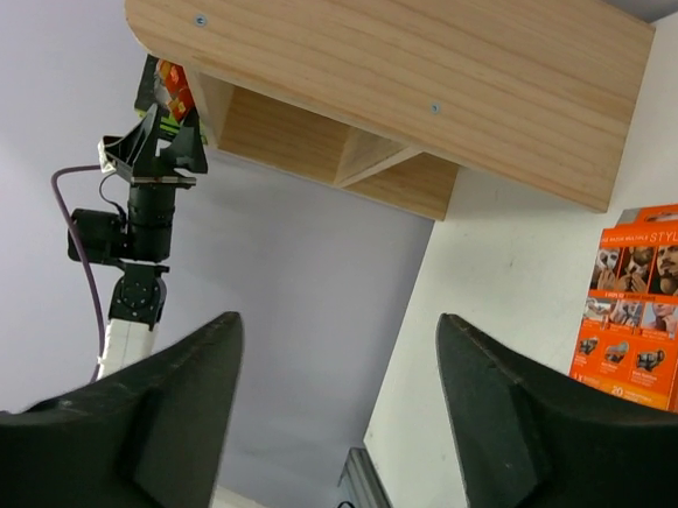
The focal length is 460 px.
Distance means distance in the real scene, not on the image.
need distance the point at (70, 157) to the point at (410, 23)
roughly 638 mm
What's the z-distance of the point at (70, 157) from the camera?
roughly 777 mm
Which is the more faraway one, the point at (512, 438) or the point at (410, 23)?
the point at (410, 23)
how far apart the point at (375, 205) and the point at (349, 166)
roughly 200 mm
Please estimate how far the point at (512, 438) lies from the point at (575, 190).
roughly 437 mm
Okay, the point at (575, 190) versus the point at (349, 166): which one's closer to the camera?
the point at (575, 190)
The point at (638, 231) — depth?
roughly 386 mm
